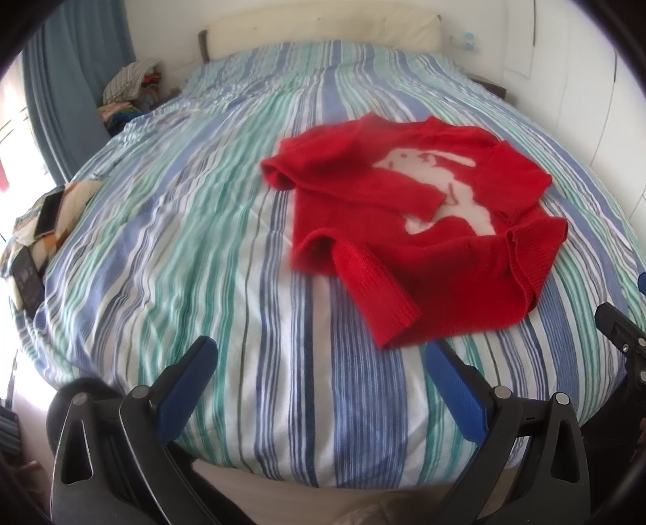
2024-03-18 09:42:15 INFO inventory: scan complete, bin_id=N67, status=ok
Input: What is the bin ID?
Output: The bin ID is N67.
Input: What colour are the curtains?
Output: The curtains are blue.
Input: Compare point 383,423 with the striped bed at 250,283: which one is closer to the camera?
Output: Point 383,423.
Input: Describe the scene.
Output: A bed with a striped cover fills most of a bedroom, and a red sweater with a white design lies crumpled on top of it. There is a curtain by a window on the left and white panels along the right wall. Black gripper fingers with blue pads reach in from the bottom corners.
